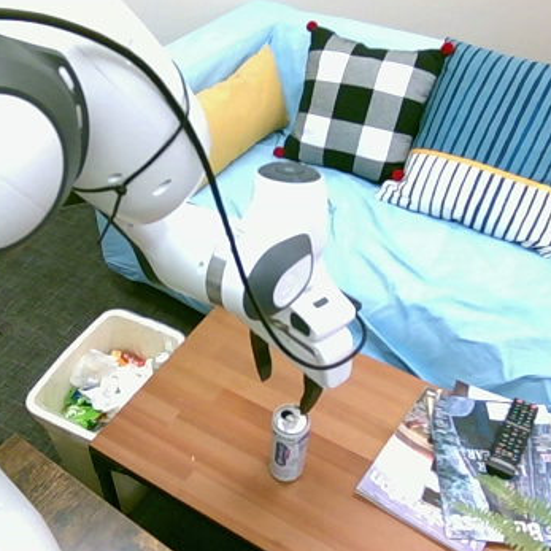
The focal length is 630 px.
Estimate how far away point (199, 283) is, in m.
0.654
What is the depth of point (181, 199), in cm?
45.5
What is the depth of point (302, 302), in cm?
72.7
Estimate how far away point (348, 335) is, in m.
0.739
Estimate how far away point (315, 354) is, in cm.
75.7
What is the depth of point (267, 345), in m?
0.880
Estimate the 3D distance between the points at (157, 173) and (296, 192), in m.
0.256
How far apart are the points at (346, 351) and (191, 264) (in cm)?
22.3
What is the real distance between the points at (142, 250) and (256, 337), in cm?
27.0
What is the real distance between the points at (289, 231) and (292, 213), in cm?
1.8
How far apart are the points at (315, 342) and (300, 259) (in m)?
0.126
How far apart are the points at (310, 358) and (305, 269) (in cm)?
14.9
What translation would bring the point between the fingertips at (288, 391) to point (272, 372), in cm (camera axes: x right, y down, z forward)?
-2.0, -2.6, 2.4
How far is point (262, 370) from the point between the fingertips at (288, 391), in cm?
4.7
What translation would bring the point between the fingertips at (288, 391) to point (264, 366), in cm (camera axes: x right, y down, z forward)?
-3.3, -3.6, 0.4
